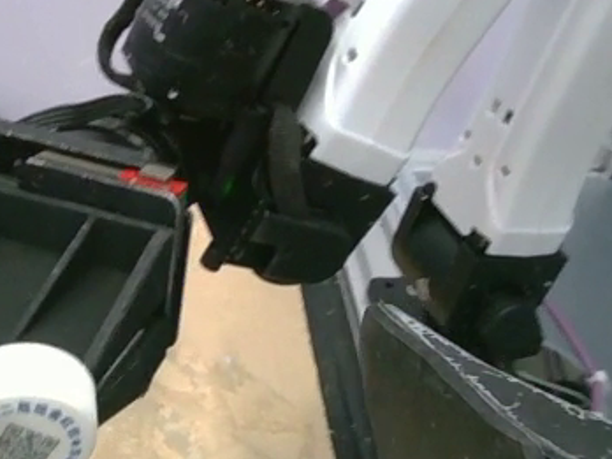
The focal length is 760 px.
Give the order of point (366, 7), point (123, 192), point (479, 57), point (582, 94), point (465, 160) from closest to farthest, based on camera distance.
point (123, 192) → point (366, 7) → point (582, 94) → point (465, 160) → point (479, 57)

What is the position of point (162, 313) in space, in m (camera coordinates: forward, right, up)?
(0.225, -0.043, -0.025)

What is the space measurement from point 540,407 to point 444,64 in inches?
9.46

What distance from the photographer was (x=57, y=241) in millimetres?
216

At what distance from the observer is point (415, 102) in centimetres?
32.6

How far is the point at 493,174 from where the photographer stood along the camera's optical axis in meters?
0.40

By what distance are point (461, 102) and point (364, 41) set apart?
446 mm

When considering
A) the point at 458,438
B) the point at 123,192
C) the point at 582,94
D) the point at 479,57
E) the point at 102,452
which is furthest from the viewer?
the point at 479,57

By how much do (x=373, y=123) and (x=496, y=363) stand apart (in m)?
0.19

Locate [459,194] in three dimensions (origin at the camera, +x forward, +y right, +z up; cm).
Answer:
(42.3, 8.0, 1.9)

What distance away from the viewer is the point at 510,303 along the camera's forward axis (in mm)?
426

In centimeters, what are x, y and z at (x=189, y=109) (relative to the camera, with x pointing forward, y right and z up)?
(28.9, -4.6, 4.6)

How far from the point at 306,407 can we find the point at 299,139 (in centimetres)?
24.6

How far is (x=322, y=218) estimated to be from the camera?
1.104ft

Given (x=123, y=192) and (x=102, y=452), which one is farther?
(x=102, y=452)

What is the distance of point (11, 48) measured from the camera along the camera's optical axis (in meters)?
0.63

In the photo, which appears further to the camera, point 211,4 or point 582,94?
point 582,94

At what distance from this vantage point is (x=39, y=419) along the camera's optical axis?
14.1cm

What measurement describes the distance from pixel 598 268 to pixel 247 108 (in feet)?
1.48

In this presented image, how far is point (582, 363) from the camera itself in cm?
57.2

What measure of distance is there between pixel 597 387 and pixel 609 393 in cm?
1.2

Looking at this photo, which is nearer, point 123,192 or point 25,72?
point 123,192

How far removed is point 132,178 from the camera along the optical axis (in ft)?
0.72
